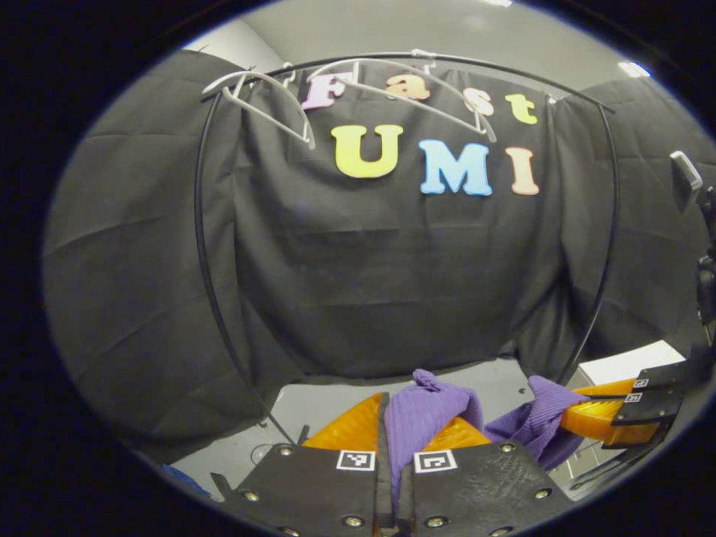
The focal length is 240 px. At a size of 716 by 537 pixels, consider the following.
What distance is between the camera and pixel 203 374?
29.67 inches

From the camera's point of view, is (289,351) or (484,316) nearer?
(484,316)

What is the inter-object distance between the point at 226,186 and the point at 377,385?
1.325 m

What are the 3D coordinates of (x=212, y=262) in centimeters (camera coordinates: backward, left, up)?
(-89.1, 63.1, 2.8)

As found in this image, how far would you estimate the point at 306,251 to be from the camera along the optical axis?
3.300ft

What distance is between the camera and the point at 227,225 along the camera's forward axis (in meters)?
0.964

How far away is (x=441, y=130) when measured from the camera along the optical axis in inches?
33.71

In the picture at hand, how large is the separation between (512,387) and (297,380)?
1.199 meters

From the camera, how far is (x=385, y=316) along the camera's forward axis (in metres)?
1.036

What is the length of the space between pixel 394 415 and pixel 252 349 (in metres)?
1.213

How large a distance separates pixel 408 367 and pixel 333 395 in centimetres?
41.9

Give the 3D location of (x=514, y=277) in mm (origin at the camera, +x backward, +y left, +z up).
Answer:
(-920, -712, -44)

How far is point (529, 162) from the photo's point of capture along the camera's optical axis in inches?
31.44

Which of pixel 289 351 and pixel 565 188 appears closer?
pixel 565 188

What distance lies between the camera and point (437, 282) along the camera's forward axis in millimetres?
972

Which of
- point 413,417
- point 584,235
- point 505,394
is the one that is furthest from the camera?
point 505,394

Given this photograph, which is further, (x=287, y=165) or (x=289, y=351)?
(x=289, y=351)

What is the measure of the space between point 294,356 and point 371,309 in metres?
0.541

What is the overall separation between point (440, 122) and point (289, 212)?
82.2 centimetres

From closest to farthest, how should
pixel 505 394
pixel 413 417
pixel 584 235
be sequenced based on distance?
pixel 413 417
pixel 584 235
pixel 505 394

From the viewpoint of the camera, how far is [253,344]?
109.5 cm

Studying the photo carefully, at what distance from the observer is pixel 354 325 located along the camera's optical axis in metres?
1.068

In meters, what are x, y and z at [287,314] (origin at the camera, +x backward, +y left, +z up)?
(-1.092, 0.342, -0.246)
